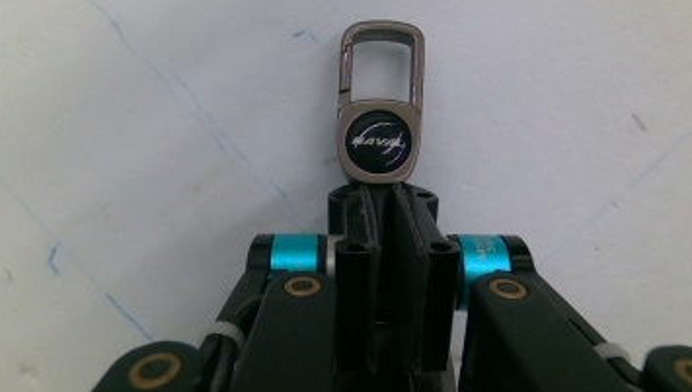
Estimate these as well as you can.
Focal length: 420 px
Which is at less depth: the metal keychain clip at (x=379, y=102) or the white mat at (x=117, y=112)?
the metal keychain clip
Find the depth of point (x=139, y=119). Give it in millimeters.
115 mm
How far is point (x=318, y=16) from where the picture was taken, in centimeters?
11.5 cm
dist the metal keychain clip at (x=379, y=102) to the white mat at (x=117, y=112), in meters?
0.074 m
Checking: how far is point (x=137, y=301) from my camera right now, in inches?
4.6 in
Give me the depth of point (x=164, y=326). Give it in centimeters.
11.7 cm
